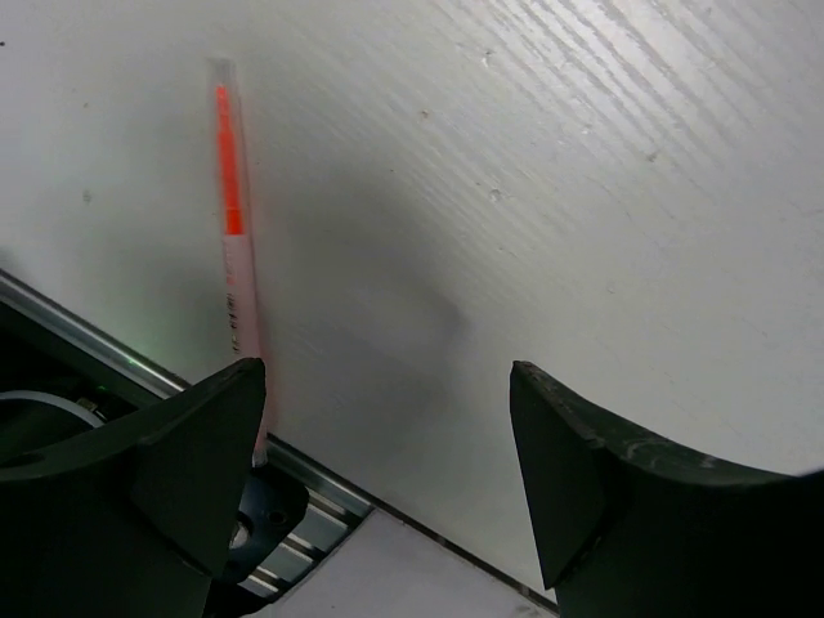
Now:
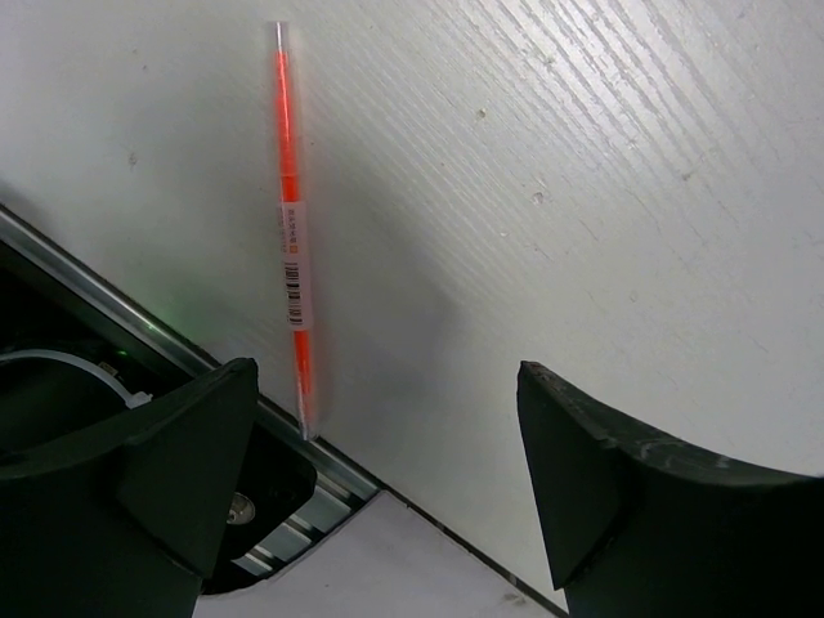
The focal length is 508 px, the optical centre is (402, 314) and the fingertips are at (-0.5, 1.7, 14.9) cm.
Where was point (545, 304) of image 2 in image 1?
[519, 303]
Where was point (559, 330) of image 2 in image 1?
[538, 328]
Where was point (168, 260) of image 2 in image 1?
[135, 293]
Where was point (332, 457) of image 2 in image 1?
[322, 475]
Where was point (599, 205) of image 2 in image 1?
[561, 196]
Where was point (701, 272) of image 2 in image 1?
[681, 256]
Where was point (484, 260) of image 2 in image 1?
[448, 264]
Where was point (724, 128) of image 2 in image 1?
[685, 101]
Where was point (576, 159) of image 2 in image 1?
[529, 150]
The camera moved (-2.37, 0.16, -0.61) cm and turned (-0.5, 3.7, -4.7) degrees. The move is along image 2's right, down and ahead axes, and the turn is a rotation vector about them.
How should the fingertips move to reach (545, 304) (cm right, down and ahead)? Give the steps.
In image 1: (519, 303)
Lens distortion: small
With the camera's turn undone = (519, 303) rotated by (0.5, -3.7, 4.7) degrees = (486, 307)
Disparity in x = 486 - 545 = -59 px
Pixels from centre = 486 - 402 = 84 px
Depth = (focal length * move right - pixels from centre * move ahead) / disparity = (508 * (-2.37) - 84 * (-0.61)) / (-59) = (-1203.96 - (-51.24)) / (-59) = -1152.72 / (-59) = 19.5 cm
Right of the camera = (x - centre x) * depth / focal length = (545 - 402) * 19.5 / 508 = 5.5 cm
Down from the camera = (y - centre y) * depth / focal length = (304 - 314) * 19.5 / 508 = -0.4 cm
From the fingertips = (right, down, depth) - fingertips = (5.5, -0.4, 19.5) - (-0.5, 1.7, 14.9) = (6.0, -2.1, 4.6) cm
Between the fingers? no
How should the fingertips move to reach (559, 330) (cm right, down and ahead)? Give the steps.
In image 1: (538, 328)
Lens distortion: small
With the camera's turn undone = (538, 328) rotated by (0.5, -3.7, 4.7) degrees = (502, 333)
Disparity in x = 502 - 559 = -57 px
Pixels from centre = 502 - 402 = 100 px
Depth = (focal length * move right - pixels from centre * move ahead) / disparity = (508 * (-2.37) - 100 * (-0.61)) / (-57) = (-1203.96 - (-61)) / (-57) = -1142.96 / (-57) = 20.1 cm
Right of the camera = (x - centre x) * depth / focal length = (559 - 402) * 20.1 / 508 = 6.2 cm
Down from the camera = (y - centre y) * depth / focal length = (330 - 314) * 20.1 / 508 = 0.6 cm
From the fingertips = (right, down, depth) - fingertips = (6.2, 0.6, 20.1) - (-0.5, 1.7, 14.9) = (6.7, -1.1, 5.2) cm
Between the fingers? no
